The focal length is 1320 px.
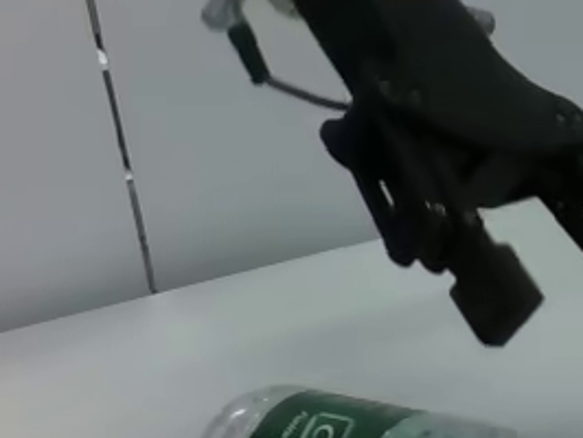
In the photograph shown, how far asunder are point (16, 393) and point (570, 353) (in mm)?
292

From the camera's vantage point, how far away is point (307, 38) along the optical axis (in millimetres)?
881

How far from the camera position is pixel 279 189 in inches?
35.35

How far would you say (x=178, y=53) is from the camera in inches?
34.13

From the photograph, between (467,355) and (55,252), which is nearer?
(467,355)

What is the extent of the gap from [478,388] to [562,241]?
240mm

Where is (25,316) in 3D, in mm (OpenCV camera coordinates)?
(-167, 62, 880)

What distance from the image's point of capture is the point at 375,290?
0.783 metres

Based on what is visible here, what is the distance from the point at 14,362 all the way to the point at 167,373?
11.4 cm

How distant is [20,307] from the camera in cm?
87.8

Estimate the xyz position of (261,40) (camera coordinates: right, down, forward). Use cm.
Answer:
(-1.9, -11.7, 87.6)

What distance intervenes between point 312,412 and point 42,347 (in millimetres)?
388

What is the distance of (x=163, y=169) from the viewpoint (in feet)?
2.890

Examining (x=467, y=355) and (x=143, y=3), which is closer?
(x=467, y=355)

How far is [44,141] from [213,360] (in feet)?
0.743

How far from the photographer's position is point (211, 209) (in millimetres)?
892

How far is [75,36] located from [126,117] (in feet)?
0.194

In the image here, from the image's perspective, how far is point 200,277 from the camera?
903mm

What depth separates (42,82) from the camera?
85.6 cm

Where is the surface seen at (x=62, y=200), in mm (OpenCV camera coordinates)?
(-144, -12, 872)
